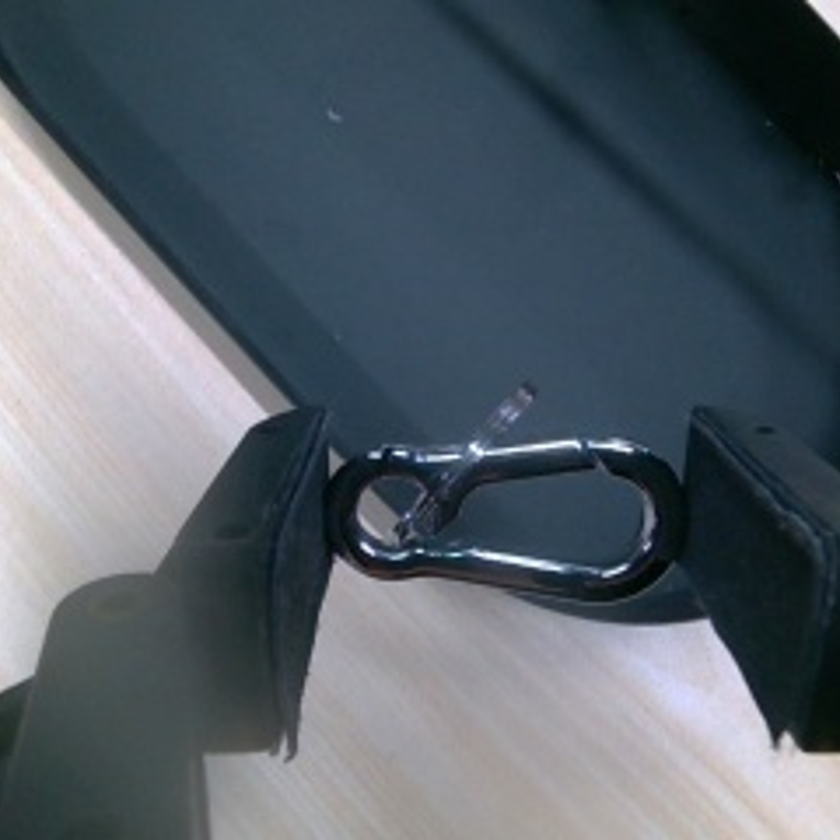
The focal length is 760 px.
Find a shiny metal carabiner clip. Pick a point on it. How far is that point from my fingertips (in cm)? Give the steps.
Where the fingertips would meet: pixel (499, 463), depth ≈ 11.2 cm
Shiny metal carabiner clip: pixel (407, 558), depth ≈ 9.1 cm
Forward = object depth − fingertip depth = 9.1 − 11.2 = -2.1 cm
Right of the fingertips ≈ -1.3 cm
Down from the fingertips ≈ 1.0 cm
Total distance = √(forward² + right² + down²) = √((-2.1)² + (-1.3)² + 1.0²) = 2.7 cm
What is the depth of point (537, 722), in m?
0.19
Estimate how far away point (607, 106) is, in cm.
20.8
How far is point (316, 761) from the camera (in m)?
0.19
